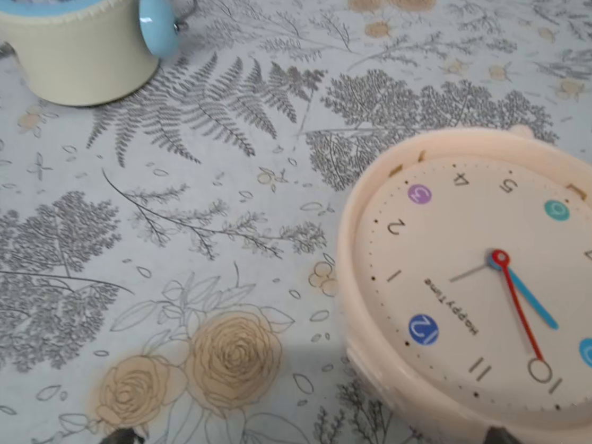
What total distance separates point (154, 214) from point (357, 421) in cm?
13.8

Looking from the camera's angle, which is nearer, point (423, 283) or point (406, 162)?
point (423, 283)

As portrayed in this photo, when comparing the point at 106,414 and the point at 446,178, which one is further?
the point at 446,178

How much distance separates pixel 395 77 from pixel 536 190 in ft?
0.448

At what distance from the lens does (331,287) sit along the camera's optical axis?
0.166 meters

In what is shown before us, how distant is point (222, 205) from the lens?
195 millimetres

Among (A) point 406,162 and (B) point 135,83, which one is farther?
(B) point 135,83

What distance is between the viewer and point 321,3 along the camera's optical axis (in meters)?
0.317

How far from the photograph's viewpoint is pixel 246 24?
298mm

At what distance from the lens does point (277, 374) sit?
0.473ft

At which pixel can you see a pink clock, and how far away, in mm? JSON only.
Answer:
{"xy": [516, 286], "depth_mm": 128}

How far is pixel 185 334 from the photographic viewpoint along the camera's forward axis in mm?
155

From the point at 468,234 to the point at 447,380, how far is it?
0.057 m

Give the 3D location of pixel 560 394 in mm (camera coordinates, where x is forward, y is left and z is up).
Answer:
(106, -83, -51)

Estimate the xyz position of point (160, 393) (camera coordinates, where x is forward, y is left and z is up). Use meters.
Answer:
(0.142, 0.054, -0.064)

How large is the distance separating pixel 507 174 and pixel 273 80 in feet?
0.534

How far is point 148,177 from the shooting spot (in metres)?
0.207

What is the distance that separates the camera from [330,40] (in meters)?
0.285
